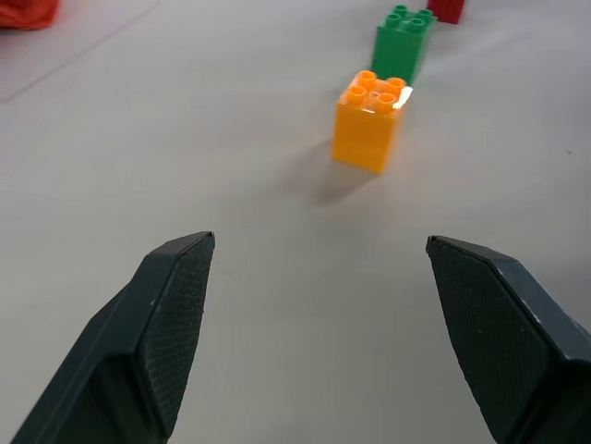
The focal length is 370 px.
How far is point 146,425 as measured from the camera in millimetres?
64

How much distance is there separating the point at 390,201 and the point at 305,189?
46 millimetres

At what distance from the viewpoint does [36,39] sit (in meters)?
0.336

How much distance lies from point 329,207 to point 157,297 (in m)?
0.135

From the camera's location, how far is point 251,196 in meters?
0.197

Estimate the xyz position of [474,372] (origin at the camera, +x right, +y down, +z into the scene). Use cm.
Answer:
(3.8, 3.1, 7.5)

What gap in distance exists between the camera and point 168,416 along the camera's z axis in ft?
0.218

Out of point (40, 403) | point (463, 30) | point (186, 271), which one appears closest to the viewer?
point (40, 403)

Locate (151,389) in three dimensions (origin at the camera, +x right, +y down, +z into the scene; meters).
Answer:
(-0.024, 0.028, 0.060)

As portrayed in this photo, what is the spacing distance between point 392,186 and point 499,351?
0.453ft

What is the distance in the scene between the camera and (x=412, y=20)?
0.778ft

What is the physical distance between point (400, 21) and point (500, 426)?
9.84 inches

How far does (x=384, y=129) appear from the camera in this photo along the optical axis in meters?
0.189

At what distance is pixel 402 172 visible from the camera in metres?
0.204

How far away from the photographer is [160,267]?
0.071 m

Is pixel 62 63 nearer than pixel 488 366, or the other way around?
pixel 488 366

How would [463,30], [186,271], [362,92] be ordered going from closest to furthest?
[186,271]
[362,92]
[463,30]

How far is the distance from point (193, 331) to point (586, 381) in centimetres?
7.2

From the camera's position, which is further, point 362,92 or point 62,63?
point 62,63

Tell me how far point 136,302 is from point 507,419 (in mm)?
70

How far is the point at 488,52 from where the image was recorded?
0.921 ft

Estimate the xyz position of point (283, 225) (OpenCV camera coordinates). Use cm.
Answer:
(-0.6, 0.1, 18.3)

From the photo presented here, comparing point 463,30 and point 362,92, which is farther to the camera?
point 463,30
